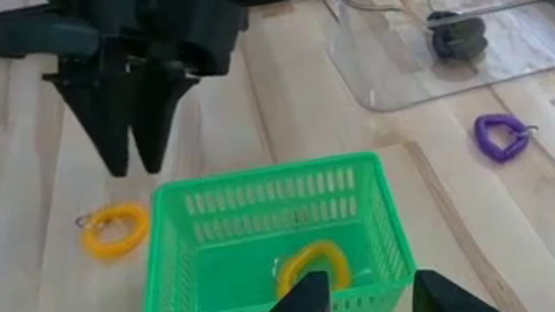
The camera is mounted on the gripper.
**I'm about to grab the purple keychain at column 501, row 154. How wide is it? Use m.**
0.05m.

**Distance of the green basket at column 237, row 220 relative to the orange spring keychain at column 321, row 250? Use m.**
0.07m.

**Estimate how far from the lens the orange spring keychain at column 321, row 250 is. Use m.**
0.37m.

**What distance is the purple keychain at column 501, row 154 from the camera at? Use m.**
0.44m.

